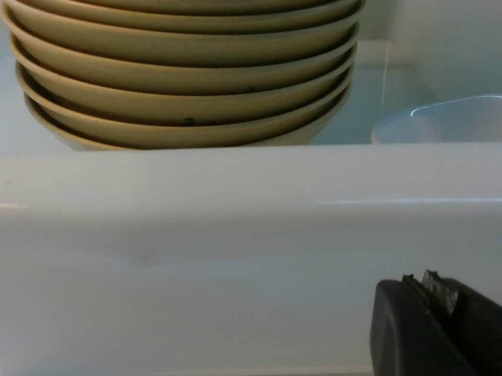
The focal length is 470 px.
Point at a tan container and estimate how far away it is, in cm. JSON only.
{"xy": [157, 48], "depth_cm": 21.5}
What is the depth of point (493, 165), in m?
0.133
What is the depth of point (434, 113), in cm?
28.1
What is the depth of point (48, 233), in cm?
13.2
